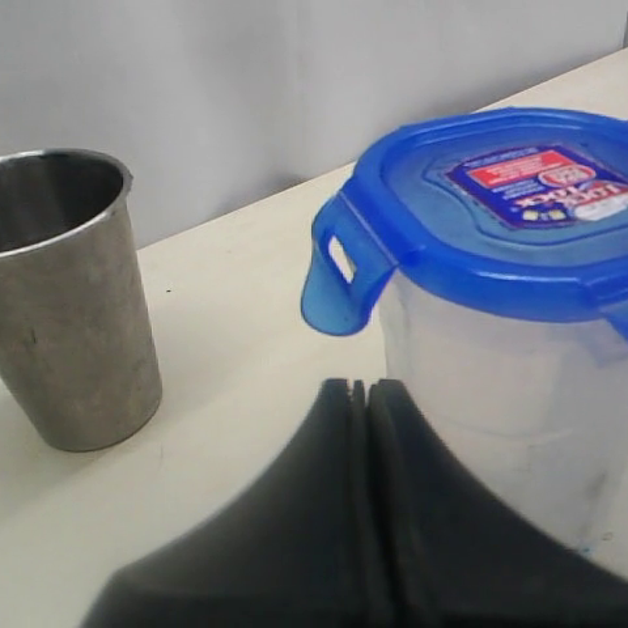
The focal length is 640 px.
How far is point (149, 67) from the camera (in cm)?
40.4
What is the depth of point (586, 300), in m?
0.12
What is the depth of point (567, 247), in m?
0.13
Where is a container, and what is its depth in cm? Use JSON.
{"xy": [539, 249], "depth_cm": 12.6}
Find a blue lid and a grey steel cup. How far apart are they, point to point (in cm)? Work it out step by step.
Blue lid: pixel (534, 215), depth ~ 13.7 cm
Grey steel cup: pixel (51, 304), depth ~ 25.0 cm
Difference in the image plane ~ 16.0 cm
Depth difference = 25.0 - 13.7 = 11.3 cm
Distance = sqrt(difference in the image plane**2 + depth difference**2) = sqrt(16.0**2 + 11.3**2) = 19.6 cm
